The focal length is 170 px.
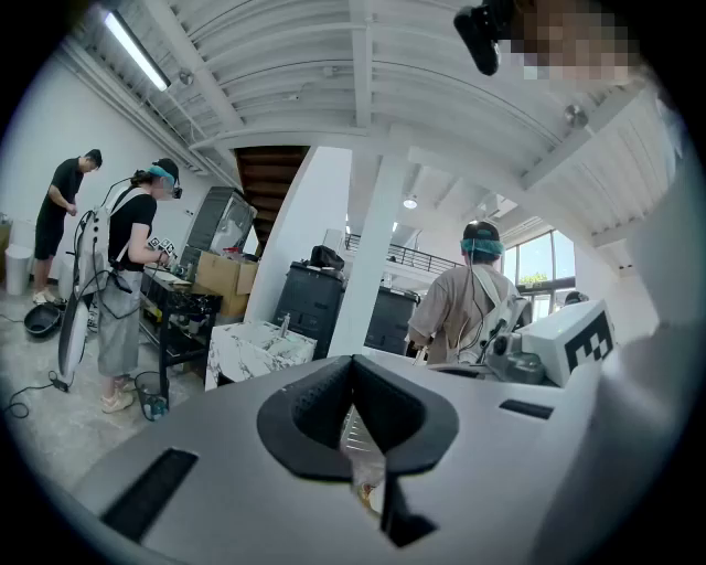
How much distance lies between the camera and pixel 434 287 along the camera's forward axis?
2.119 feet

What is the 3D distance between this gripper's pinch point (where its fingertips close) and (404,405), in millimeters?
50

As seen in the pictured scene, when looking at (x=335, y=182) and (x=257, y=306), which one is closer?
(x=257, y=306)

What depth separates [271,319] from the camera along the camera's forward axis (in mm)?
1679

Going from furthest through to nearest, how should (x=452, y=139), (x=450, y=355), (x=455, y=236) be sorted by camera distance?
(x=455, y=236), (x=452, y=139), (x=450, y=355)

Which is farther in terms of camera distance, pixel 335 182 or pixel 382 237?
pixel 335 182

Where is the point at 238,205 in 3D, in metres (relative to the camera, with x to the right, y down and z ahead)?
(-1.389, -0.902, 1.734)

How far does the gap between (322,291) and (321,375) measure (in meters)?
1.382

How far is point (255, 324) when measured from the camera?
100.1 cm

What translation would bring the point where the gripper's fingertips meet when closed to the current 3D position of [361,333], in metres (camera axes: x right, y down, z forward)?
(0.058, 0.311, 0.951)

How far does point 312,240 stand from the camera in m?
2.290

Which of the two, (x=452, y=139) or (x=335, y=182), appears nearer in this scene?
(x=452, y=139)

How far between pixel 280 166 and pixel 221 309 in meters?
2.042

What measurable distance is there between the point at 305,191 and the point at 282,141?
0.704 meters

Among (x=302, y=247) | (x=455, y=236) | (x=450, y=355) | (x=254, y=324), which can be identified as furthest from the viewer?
(x=455, y=236)

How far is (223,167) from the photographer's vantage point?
2.098 meters

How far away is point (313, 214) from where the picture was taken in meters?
2.062

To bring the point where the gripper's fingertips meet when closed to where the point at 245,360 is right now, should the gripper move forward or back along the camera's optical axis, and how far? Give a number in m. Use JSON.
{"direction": "forward", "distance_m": 0.530}

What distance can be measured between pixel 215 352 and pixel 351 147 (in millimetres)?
2036

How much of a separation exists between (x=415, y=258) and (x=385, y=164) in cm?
579.5

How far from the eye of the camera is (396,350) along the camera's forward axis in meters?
1.449

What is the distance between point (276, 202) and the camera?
242.4 cm

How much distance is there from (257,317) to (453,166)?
2338mm

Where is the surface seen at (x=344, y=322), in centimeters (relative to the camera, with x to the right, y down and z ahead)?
(-4.3, 29.3, 107.7)

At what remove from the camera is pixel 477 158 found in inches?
48.36

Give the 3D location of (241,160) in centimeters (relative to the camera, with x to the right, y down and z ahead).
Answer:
(-165.5, -177.9, 191.7)

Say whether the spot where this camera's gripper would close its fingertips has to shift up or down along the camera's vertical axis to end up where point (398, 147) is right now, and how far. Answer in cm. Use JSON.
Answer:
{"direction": "up", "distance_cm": 124.6}
